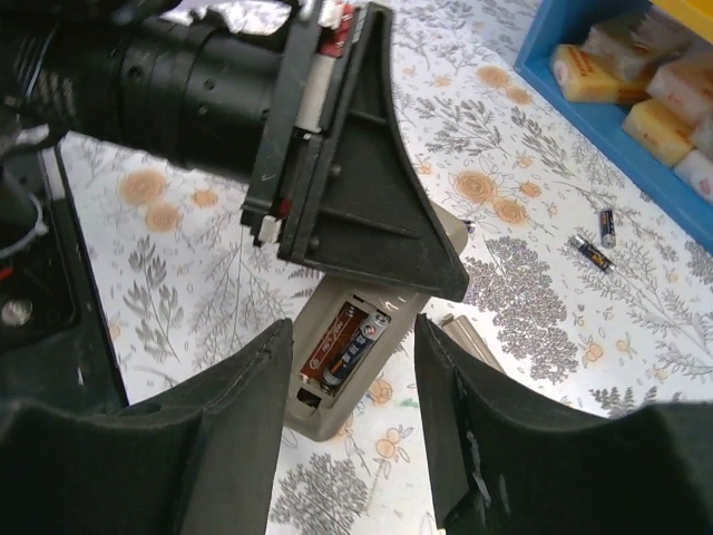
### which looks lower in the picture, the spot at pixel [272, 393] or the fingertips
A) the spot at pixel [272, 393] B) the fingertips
A

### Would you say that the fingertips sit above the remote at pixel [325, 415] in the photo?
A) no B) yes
B

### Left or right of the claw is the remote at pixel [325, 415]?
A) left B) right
A

